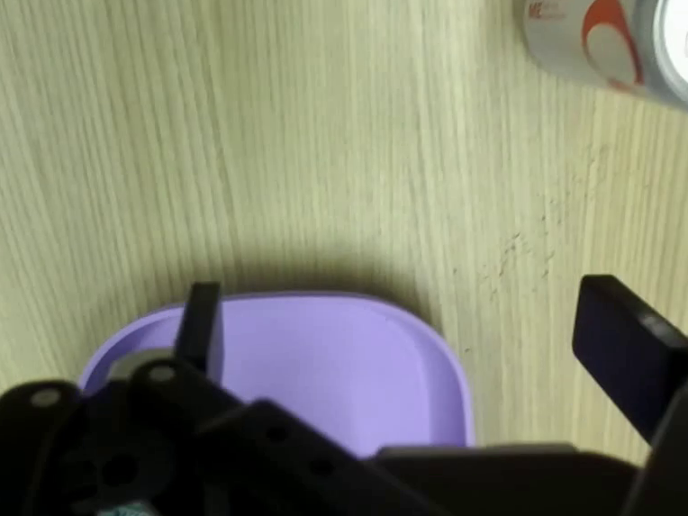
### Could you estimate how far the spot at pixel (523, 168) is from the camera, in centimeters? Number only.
30.2

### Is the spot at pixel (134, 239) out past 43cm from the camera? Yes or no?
no

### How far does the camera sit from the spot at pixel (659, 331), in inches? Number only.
5.3

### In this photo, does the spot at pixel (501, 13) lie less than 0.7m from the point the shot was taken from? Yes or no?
yes

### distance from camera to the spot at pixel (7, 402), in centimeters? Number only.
10.4

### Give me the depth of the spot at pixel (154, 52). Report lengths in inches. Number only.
10.6

